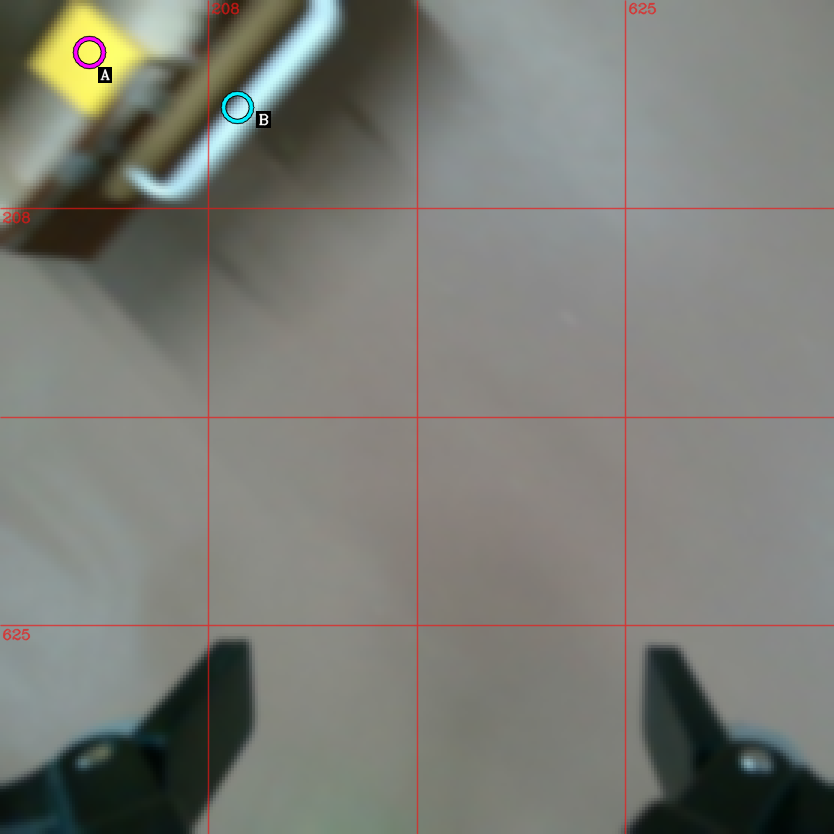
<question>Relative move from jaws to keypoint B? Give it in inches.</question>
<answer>left by 6.2 in / up by 9.1 in / forward by 11.9 in</answer>
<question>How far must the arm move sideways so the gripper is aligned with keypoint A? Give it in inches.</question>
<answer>left by 9.1 in</answer>
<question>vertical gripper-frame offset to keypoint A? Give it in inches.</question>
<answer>up by 9.8 in</answer>
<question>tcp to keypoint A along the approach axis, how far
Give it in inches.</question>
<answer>10.5 in</answer>
